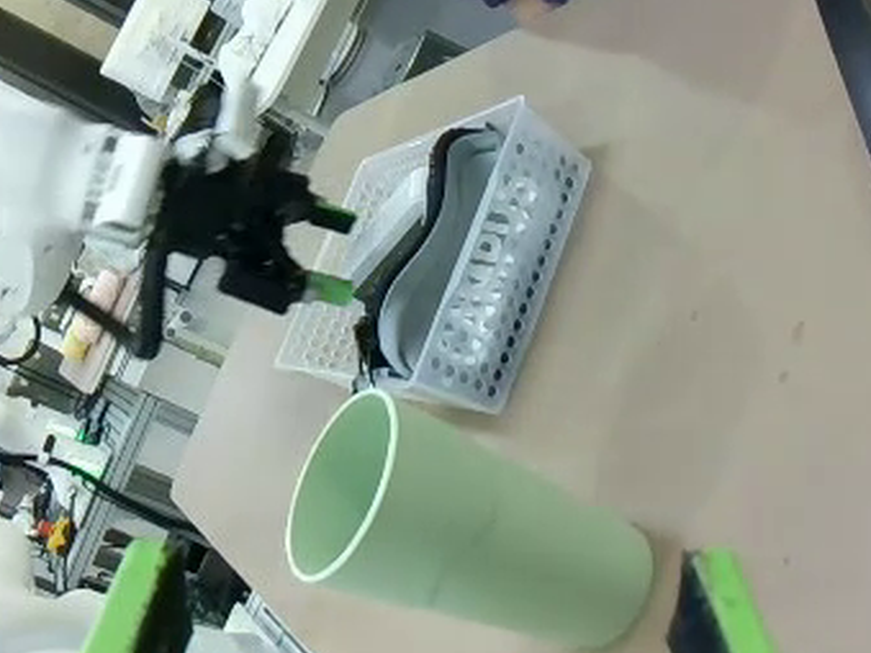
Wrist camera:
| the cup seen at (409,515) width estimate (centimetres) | 7.2 |
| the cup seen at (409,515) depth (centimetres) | 35.5 |
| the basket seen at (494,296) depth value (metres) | 0.604 |
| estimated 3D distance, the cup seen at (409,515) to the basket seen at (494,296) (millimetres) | 270 |
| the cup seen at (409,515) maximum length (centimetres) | 17.2 |
